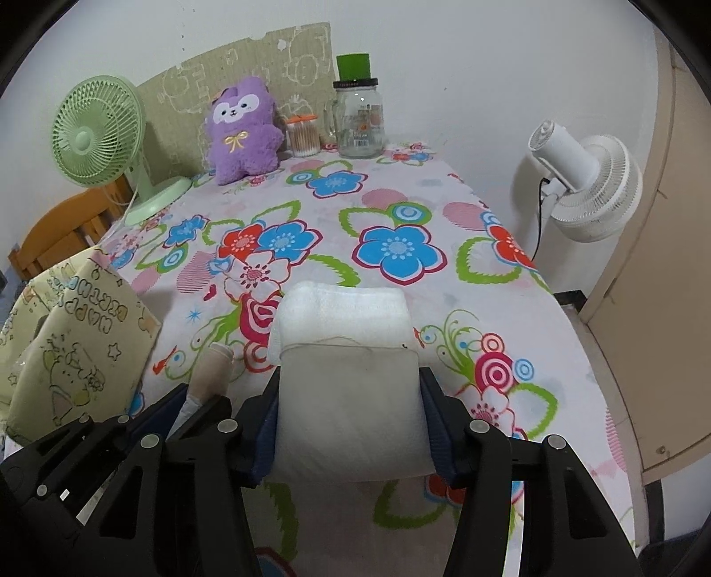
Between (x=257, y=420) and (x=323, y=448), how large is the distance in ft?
0.083

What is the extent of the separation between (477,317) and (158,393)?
0.799ft

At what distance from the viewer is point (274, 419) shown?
0.090 metres

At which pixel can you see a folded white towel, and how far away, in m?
(344, 355), 0.110 m

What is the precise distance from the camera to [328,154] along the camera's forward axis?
1.490ft

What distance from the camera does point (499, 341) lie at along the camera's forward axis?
167 mm

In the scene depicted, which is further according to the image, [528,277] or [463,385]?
[528,277]

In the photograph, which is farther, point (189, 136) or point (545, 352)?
point (189, 136)

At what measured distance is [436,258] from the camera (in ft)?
0.746

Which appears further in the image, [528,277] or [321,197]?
[321,197]

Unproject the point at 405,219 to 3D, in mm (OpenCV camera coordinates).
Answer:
(55, -89, 273)

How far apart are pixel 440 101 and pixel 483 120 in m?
0.115

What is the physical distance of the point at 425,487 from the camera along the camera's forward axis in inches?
4.47

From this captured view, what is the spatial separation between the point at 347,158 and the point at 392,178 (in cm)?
12.4

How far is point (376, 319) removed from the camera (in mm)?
123

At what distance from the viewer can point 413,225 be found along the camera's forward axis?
0.264 metres

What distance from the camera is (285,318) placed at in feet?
0.391

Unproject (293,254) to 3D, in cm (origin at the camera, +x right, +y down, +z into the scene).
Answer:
(-5.6, -4.6, 24.9)
